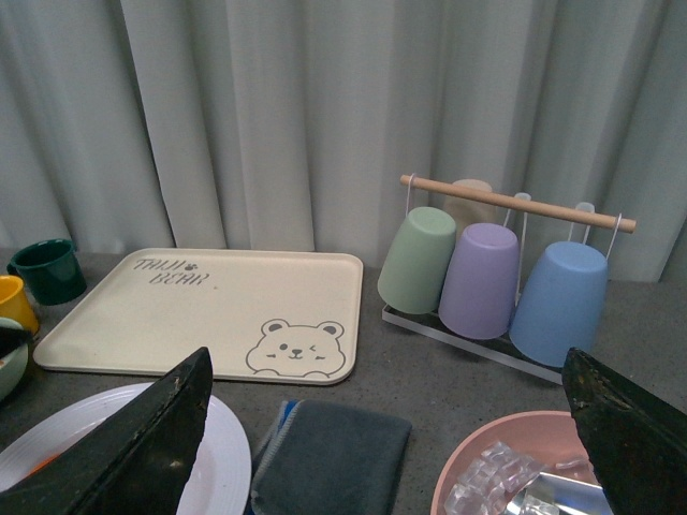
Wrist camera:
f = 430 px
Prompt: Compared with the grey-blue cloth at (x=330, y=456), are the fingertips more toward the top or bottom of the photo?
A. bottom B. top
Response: B.

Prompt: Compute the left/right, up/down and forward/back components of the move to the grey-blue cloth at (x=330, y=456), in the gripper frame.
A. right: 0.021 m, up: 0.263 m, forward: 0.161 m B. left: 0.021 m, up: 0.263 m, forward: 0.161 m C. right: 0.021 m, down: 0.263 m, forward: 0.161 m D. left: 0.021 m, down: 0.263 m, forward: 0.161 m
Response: D.

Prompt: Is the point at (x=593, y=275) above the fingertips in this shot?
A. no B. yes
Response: B.

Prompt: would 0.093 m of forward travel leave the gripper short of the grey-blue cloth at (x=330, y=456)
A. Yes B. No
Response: A.

